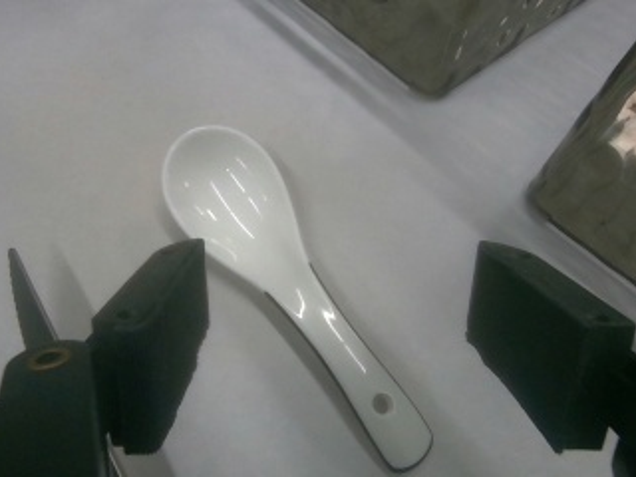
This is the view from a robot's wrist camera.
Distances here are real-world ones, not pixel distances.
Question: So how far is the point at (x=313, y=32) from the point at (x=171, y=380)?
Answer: 19.7 cm

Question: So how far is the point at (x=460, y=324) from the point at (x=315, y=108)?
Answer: 11.3 cm

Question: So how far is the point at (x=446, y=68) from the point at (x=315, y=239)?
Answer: 9.2 cm

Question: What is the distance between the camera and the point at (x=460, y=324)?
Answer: 15.3 cm

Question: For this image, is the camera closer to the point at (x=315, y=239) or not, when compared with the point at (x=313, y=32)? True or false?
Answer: true

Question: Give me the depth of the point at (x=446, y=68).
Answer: 18.4 cm

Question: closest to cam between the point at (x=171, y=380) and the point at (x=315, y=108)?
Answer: the point at (x=171, y=380)

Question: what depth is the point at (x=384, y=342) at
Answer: 15.0 cm

